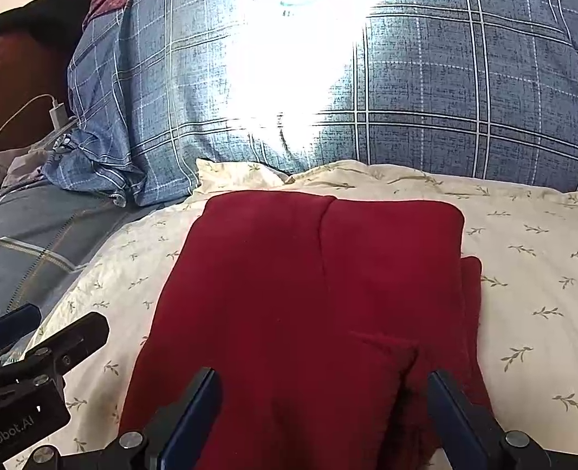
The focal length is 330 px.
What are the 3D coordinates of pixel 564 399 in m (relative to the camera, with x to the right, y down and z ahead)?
(0.162, 0.092, 0.124)

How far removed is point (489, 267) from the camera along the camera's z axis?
232 mm

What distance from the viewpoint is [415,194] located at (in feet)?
1.132

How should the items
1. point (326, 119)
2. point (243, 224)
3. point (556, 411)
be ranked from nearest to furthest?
point (556, 411)
point (243, 224)
point (326, 119)

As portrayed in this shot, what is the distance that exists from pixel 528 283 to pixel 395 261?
12.9 cm

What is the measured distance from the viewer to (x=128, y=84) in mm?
503

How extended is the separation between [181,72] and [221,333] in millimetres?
443

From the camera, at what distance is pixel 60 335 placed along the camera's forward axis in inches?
4.68

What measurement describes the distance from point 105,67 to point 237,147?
0.352 metres

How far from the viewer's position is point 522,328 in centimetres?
17.5

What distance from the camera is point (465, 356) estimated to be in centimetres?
13.2

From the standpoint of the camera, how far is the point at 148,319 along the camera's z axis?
0.268 metres

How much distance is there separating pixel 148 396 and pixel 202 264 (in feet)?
0.312

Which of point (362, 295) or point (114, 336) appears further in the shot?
point (114, 336)

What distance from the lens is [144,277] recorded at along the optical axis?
1.073 ft

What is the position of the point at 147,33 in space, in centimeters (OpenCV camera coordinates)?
(-25.3, -36.1, 46.4)

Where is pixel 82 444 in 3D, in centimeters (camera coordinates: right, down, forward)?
(-16.7, 15.2, 17.9)

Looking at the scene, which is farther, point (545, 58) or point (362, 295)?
point (545, 58)

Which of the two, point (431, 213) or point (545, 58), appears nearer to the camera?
point (431, 213)

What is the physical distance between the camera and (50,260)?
405 mm

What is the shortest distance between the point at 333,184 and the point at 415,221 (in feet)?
0.705

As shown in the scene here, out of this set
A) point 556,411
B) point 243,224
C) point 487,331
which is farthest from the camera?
point 243,224

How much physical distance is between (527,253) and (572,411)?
15.1 cm
